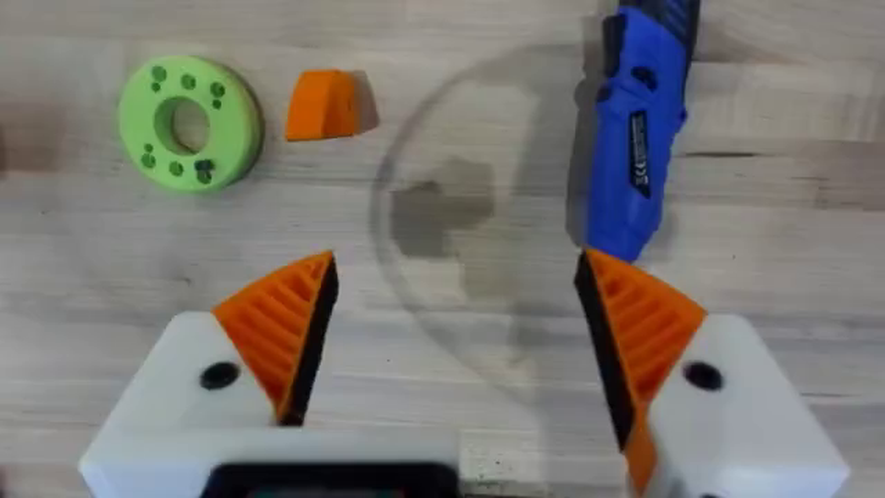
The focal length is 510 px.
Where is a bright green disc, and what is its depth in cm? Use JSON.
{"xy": [180, 78], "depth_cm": 32.2}
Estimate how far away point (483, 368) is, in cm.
38.2
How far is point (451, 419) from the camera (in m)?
0.394
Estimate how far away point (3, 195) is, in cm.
36.8
